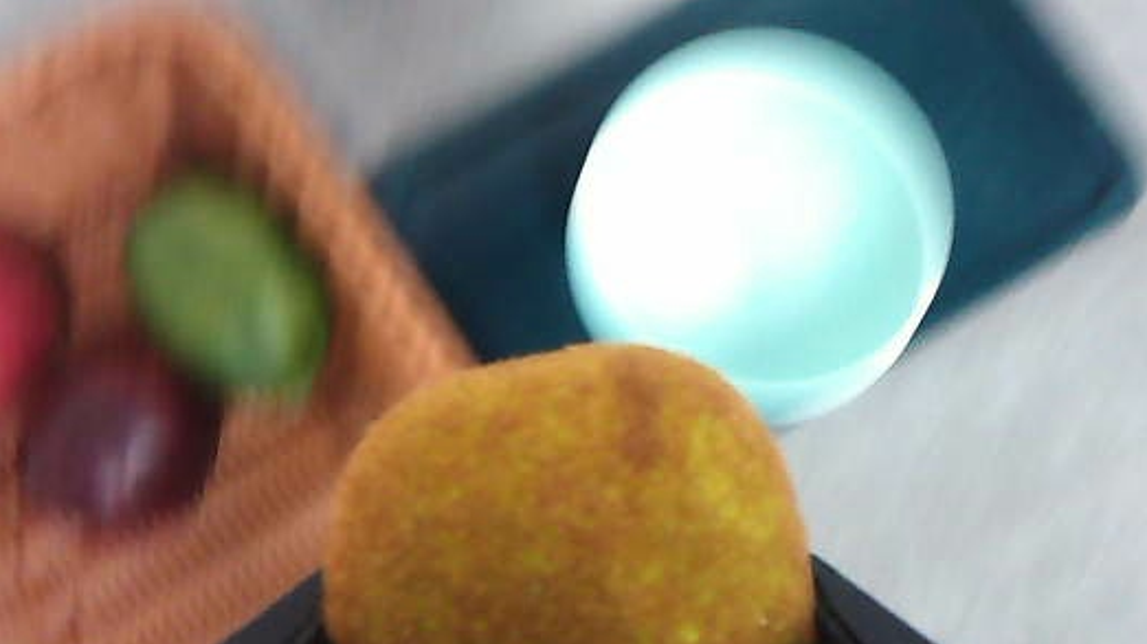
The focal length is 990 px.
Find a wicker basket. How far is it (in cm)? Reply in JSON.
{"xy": [18, 629], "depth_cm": 33.2}
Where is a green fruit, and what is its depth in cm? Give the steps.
Position in the image: (229, 293)
Endpoints: (152, 203), (308, 387)
Apparent span = √((308 - 152)² + (387 - 203)²) = 241 px
True span ≈ 7.6 cm
Depth = focal length · true span / apparent span = 990 · 7.6 / 241 = 31.2 cm
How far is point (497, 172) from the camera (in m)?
0.381
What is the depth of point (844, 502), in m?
0.376
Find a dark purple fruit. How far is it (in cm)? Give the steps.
Position in the image: (121, 436)
Endpoints: (99, 522), (145, 351)
Apparent span = √((145 - 99)² + (522 - 351)²) = 177 px
True span ≈ 5.4 cm
Depth = focal length · true span / apparent span = 990 · 5.4 / 177 = 30.2 cm
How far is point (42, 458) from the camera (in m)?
0.305
